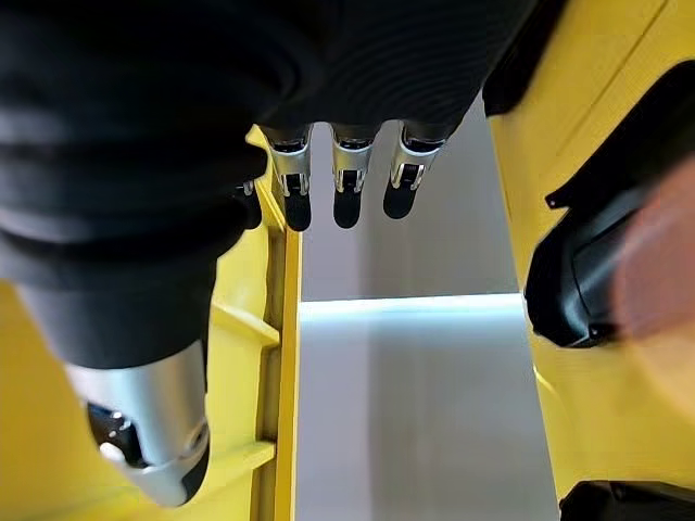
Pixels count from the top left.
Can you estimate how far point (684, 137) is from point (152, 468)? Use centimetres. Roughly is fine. 31 centimetres.
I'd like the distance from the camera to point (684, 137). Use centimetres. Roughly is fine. 21 centimetres.
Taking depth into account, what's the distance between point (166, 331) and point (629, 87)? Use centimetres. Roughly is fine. 35 centimetres.
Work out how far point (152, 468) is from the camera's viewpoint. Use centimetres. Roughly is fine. 8 centimetres.
